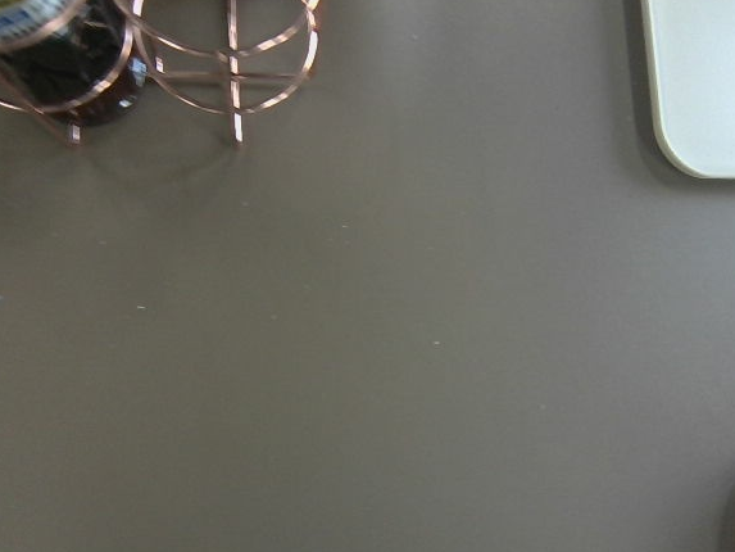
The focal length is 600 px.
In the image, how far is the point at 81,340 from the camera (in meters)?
0.322

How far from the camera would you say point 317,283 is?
0.345 meters

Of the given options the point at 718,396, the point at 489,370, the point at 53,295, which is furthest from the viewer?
the point at 718,396

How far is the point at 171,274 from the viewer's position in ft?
1.092

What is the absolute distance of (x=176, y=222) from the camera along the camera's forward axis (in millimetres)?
336

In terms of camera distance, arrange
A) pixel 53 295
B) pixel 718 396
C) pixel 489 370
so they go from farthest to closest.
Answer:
pixel 718 396 > pixel 489 370 > pixel 53 295

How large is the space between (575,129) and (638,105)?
0.161 feet

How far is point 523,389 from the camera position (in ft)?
1.178

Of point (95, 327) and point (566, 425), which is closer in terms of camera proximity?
point (95, 327)

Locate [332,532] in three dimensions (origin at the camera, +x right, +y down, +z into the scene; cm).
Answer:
(-1.9, 14.2, 33.2)

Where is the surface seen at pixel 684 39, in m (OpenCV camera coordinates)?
(0.214, -0.160, 0.402)

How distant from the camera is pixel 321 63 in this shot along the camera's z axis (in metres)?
0.360

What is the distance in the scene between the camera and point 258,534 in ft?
1.069

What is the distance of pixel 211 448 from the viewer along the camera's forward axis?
0.326 m

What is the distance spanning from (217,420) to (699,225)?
32.6 centimetres

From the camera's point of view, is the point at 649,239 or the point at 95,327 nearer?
the point at 95,327

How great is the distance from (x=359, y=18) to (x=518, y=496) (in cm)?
30.3

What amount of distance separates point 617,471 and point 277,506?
0.204 m

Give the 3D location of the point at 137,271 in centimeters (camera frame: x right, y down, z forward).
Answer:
(-12.7, -0.2, 33.0)

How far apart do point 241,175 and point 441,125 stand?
4.96 inches

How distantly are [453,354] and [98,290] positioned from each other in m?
0.204

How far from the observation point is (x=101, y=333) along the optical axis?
324 mm

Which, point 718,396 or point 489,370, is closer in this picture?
point 489,370
